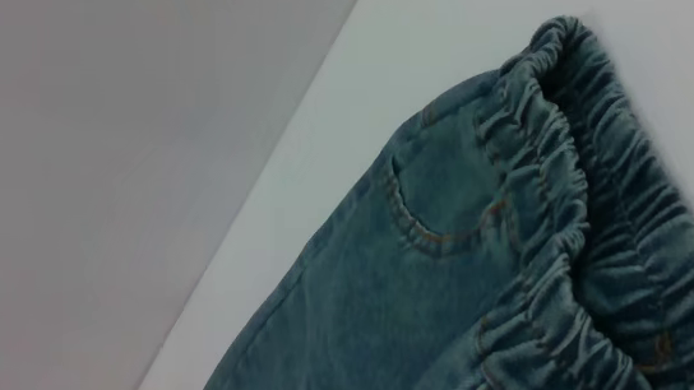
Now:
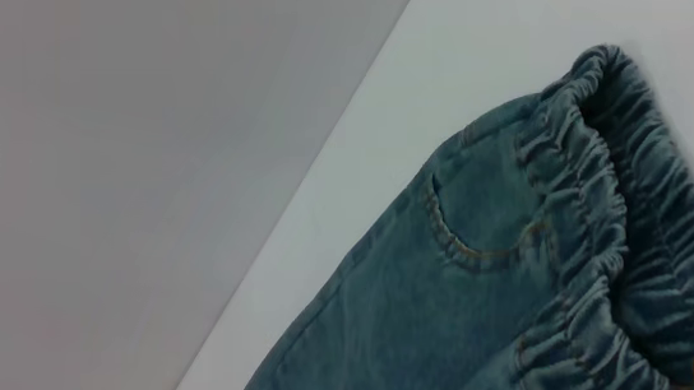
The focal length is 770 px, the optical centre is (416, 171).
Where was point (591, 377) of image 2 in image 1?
[553, 359]
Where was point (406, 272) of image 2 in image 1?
[367, 258]
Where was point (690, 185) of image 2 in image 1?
[652, 158]
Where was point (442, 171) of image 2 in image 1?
[401, 153]
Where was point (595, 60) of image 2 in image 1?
[553, 32]
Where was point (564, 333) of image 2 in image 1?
[525, 314]
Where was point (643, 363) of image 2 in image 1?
[606, 343]
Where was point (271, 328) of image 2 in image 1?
[233, 320]
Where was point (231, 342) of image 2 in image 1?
[193, 336]
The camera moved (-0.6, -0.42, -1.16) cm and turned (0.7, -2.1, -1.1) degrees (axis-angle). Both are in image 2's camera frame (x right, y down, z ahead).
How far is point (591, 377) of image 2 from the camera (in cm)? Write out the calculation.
Match in image 1: (553, 359)
Lens distortion: small
With the camera's turn undone = (553, 359) rotated by (-0.7, 2.1, 1.1) degrees = (579, 373)
Disparity in x = 579 - 591 = -12 px
Pixels from centre = 579 - 416 = 163 px
Depth = (focal length * move right - pixels from centre * move ahead) / disparity = (770 * (-0.6) - 163 * (-1.16)) / (-12) = (-462 - (-189.08)) / (-12) = -272.92 / (-12) = 22.7 cm
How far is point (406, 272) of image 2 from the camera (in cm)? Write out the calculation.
Match in image 1: (367, 258)
Lens distortion: small
With the camera's turn undone = (367, 258) rotated by (-0.7, 2.1, 1.1) degrees = (393, 267)
Disparity in x = 393 - 406 = -13 px
Pixels from centre = 393 - 416 = -23 px
Depth = (focal length * move right - pixels from centre * move ahead) / disparity = (770 * (-0.6) - (-23) * (-1.16)) / (-13) = (-462 - 26.68) / (-13) = -488.68 / (-13) = 37.6 cm
